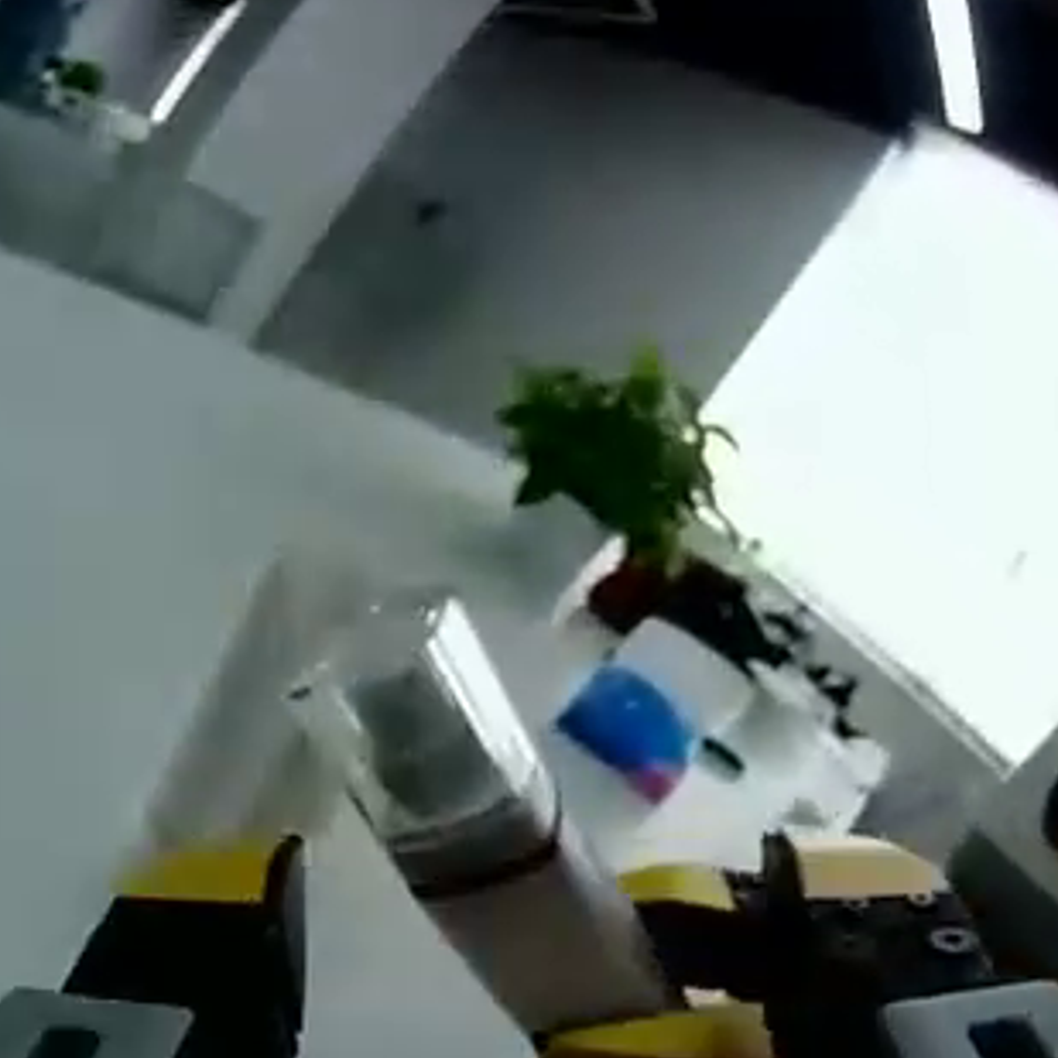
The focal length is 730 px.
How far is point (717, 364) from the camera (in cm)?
243.2
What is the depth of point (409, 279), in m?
3.140
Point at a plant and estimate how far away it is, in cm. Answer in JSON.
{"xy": [618, 443], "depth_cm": 100.7}
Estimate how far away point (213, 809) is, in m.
0.267
